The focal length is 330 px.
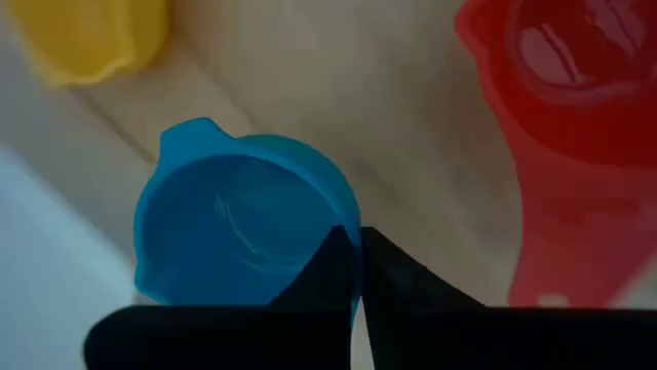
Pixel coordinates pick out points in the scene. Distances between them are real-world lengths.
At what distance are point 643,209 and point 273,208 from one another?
5.57 inches

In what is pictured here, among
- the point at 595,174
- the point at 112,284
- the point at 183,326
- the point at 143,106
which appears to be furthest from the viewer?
the point at 112,284

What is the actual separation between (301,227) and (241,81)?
0.074 meters

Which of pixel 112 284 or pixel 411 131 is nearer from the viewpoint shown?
pixel 411 131

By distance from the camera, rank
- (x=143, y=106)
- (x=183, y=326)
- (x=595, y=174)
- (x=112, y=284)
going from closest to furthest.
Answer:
1. (x=183, y=326)
2. (x=595, y=174)
3. (x=143, y=106)
4. (x=112, y=284)

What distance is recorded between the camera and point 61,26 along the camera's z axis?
0.503 feet

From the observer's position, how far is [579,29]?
0.111 metres

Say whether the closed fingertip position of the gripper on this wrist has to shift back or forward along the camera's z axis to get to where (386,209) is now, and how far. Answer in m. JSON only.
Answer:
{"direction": "forward", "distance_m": 0.047}

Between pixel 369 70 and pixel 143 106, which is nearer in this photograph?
pixel 369 70

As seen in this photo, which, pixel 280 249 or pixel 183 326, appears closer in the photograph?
pixel 183 326

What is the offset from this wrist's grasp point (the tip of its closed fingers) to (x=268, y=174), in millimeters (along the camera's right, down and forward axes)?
(-34, -25, 19)

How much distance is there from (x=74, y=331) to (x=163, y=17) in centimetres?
25.5

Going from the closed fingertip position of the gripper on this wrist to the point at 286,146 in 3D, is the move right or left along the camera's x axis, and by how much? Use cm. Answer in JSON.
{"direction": "left", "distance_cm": 2.5}

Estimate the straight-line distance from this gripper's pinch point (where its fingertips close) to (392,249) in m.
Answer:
0.022

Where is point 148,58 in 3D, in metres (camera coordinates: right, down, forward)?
(-0.080, -0.057, 0.145)

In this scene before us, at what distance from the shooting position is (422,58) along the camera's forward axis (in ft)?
0.420

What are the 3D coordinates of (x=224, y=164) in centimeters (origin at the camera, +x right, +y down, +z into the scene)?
(-4.0, -0.9, 12.5)

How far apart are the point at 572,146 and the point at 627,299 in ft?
0.236

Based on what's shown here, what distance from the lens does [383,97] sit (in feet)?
0.452

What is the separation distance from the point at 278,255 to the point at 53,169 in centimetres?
17.8

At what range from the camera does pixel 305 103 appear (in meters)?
0.149

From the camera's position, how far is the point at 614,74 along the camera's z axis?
11.3 centimetres

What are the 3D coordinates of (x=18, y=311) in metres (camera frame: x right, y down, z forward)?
(-0.254, 0.100, 0.268)

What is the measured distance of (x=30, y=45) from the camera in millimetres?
144

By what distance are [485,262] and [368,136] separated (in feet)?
0.259

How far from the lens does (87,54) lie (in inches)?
5.63

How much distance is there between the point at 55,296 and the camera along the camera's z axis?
0.255m
